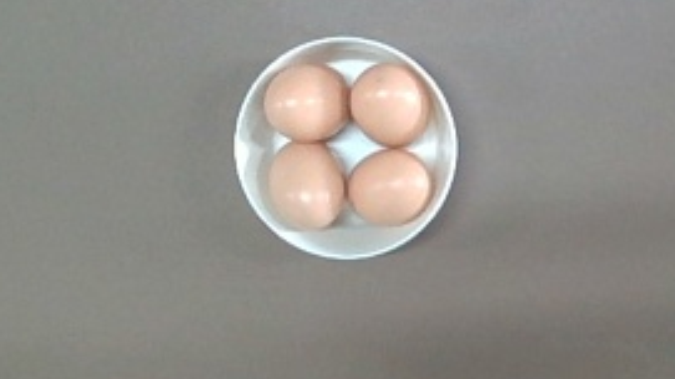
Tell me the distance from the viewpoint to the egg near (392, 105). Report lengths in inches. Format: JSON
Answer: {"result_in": 20.0}
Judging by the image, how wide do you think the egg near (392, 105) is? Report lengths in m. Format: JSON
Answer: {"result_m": 0.044}
